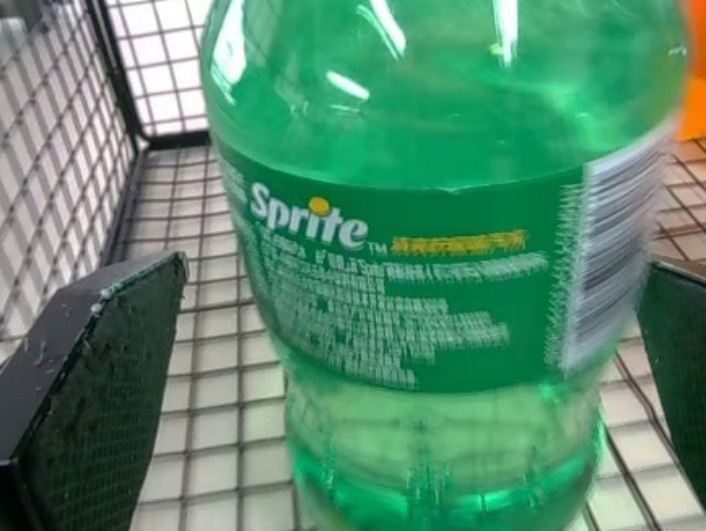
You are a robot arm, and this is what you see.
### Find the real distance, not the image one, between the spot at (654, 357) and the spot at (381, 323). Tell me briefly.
Somewhere around 1.6 inches.

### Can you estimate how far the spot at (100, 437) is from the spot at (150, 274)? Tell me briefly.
I'd say 0.9 inches.

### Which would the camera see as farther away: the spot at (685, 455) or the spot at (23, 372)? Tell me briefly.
The spot at (685, 455) is more distant.

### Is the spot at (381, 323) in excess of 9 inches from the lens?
no

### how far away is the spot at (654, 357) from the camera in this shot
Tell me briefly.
Around 3.6 inches.

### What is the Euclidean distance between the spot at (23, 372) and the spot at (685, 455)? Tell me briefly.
Close to 3.2 inches.

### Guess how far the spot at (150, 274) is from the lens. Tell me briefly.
3.4 inches, roughly.

